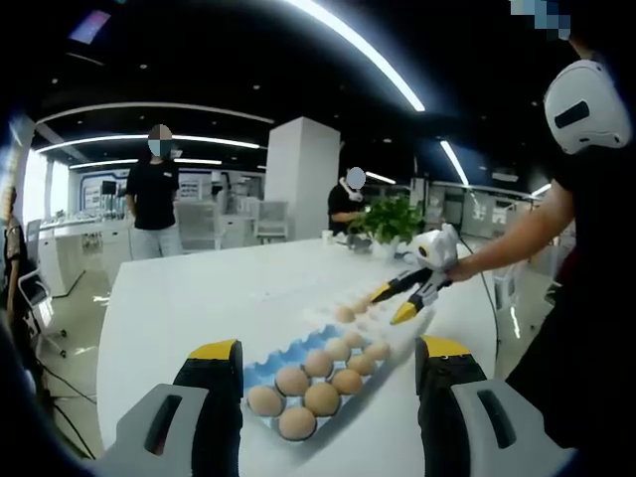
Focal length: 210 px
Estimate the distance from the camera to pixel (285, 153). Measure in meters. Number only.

3.656

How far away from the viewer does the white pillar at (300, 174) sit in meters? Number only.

3.541

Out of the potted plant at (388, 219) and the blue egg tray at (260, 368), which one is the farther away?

potted plant

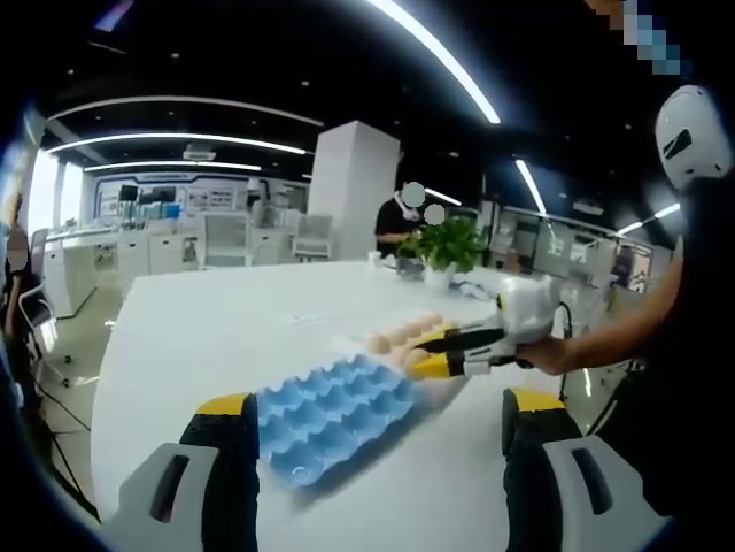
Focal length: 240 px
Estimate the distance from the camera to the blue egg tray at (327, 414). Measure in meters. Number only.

0.263

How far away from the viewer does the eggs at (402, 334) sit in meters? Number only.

0.482

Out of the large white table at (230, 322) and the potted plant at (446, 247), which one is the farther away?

potted plant

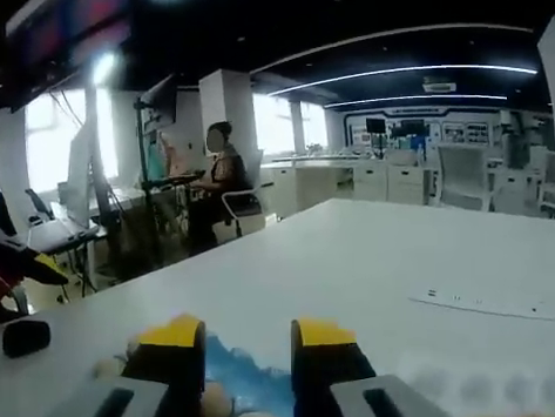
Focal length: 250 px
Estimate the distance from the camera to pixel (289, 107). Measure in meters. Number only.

5.628

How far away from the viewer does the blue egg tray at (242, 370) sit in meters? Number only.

0.201

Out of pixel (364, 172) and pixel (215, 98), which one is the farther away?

pixel (215, 98)

